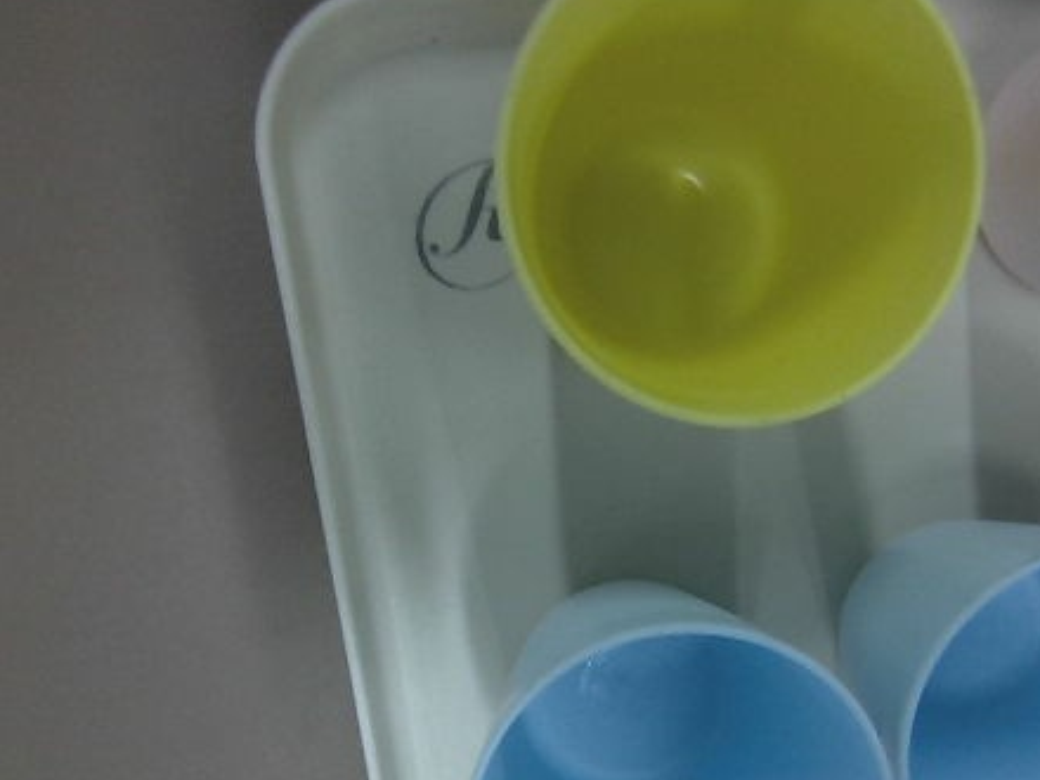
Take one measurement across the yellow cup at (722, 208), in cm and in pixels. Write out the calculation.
Actual size: about 8.1 cm
Edge pixels: (497, 208), (979, 208)
Size in pixels = 979 - 497 = 482 px
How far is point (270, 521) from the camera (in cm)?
26.6
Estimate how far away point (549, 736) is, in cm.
27.2
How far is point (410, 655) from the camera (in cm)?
27.4
